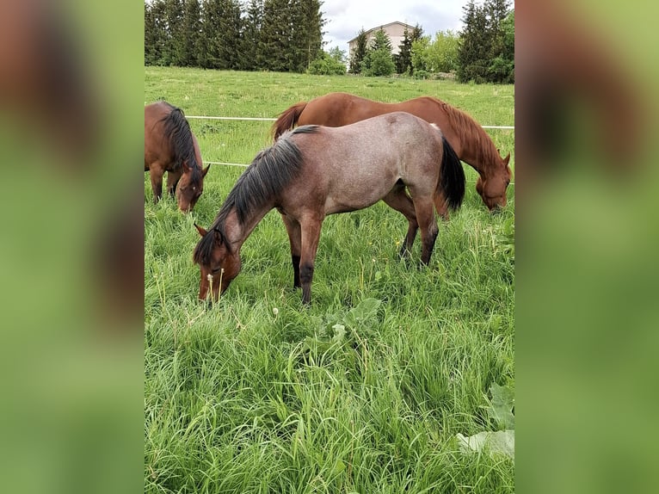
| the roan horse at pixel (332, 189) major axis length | 185.0 centimeters |
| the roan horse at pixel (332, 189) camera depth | 422.0 centimeters |
